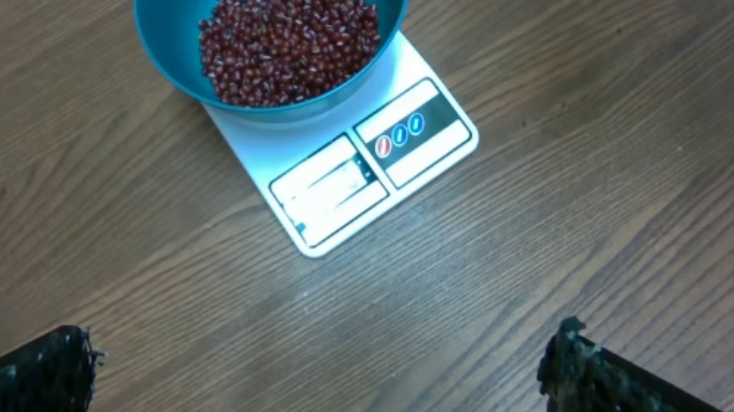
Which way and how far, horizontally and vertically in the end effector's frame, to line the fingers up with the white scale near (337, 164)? Right by 1.0 centimeters, then down by 6.5 centimeters.
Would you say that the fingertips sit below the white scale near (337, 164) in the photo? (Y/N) Y.
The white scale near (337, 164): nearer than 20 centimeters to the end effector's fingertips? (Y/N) N.
